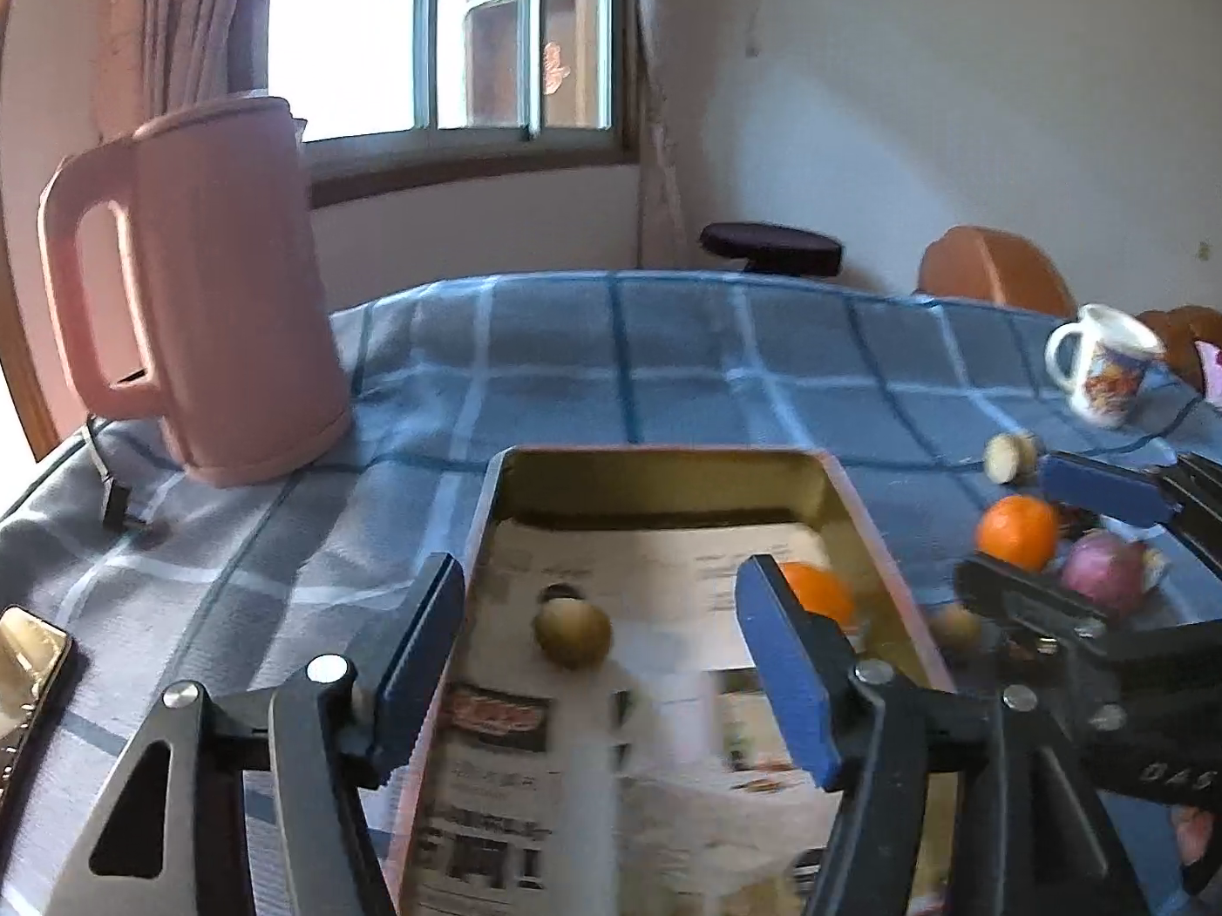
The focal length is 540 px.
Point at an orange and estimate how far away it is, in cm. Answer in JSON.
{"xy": [1019, 529], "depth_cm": 20.0}
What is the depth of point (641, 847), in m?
0.123
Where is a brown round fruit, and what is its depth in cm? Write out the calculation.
Pixel: (573, 631)
Endpoints: (534, 633), (612, 633)
Apparent span = 612 - 534 = 78 px
True span ≈ 2.8 cm
Distance from the camera = focal length · true span / apparent span = 540 · 2.8 / 78 = 19.4 cm
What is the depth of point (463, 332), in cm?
39.6
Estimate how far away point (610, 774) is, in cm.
14.6
